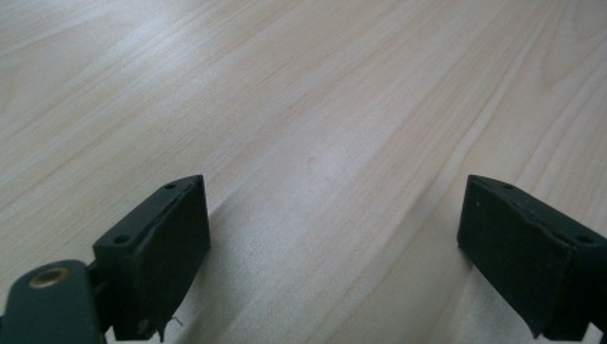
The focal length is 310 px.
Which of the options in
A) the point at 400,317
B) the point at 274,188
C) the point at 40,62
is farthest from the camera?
the point at 40,62

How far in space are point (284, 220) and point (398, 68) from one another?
0.092 m

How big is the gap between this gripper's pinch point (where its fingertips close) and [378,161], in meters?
0.027

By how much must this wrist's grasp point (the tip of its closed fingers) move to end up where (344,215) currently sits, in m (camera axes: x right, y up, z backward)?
(0.005, -0.009, -0.002)

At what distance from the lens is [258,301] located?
10.1 cm

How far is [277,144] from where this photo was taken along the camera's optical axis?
5.04 inches

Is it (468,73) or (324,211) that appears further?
(468,73)

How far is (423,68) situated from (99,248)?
0.484 ft

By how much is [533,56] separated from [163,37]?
0.184m

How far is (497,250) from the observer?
0.254 feet

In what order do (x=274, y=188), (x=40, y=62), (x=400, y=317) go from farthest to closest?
(x=40, y=62), (x=274, y=188), (x=400, y=317)

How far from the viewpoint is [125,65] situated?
0.471 ft

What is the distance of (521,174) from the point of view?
0.405 feet

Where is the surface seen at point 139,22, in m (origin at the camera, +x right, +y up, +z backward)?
(-0.083, 0.076, -0.156)

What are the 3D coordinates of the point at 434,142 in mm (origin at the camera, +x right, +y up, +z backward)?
(55, 13, -131)

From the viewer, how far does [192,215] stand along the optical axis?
0.276ft

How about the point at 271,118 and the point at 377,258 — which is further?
the point at 271,118

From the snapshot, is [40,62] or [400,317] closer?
[400,317]

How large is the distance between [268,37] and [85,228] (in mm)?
114

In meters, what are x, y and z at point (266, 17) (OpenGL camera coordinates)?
(-0.019, 0.080, -0.160)

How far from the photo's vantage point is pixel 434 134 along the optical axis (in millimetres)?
133

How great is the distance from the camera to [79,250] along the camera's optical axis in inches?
4.18

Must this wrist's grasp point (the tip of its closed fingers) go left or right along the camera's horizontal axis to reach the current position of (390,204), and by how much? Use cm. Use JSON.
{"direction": "right", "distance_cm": 2.3}

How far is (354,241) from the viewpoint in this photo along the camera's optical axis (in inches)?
4.37

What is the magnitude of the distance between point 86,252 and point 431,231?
12.1 centimetres

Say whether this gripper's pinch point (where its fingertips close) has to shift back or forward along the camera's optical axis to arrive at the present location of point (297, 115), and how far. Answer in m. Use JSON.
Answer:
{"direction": "forward", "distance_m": 0.021}

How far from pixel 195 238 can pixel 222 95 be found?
0.074 metres
